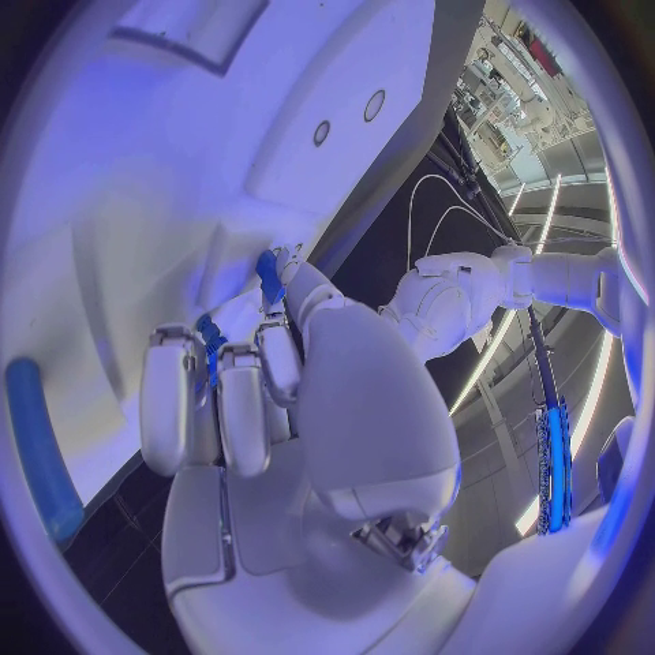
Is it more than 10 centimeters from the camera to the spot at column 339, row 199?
Yes
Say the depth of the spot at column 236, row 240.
10.2 centimeters
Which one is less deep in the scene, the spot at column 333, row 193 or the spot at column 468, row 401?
The spot at column 333, row 193
